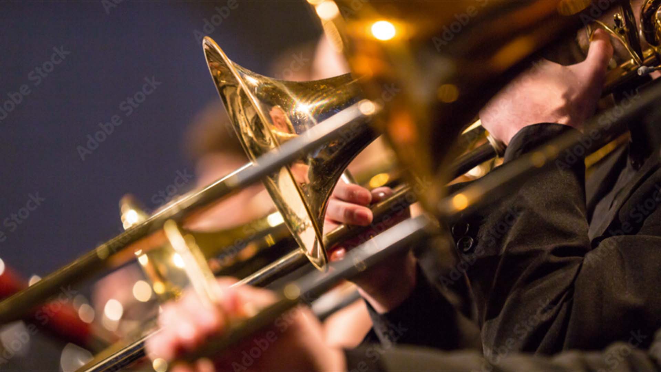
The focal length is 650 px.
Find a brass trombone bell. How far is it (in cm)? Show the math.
Pixel: (287, 122)
Endpoints: (210, 38), (327, 259)
Size in the image = √((327 - 210)² + (259 - 38)²) = 250 px
True size ≈ 21.0 cm
Distance = focal length × true size / size in the image = 650 × 21.0 / 250 = 54.6 cm
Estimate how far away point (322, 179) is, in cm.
54.5
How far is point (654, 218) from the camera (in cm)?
52.2
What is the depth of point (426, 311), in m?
0.698
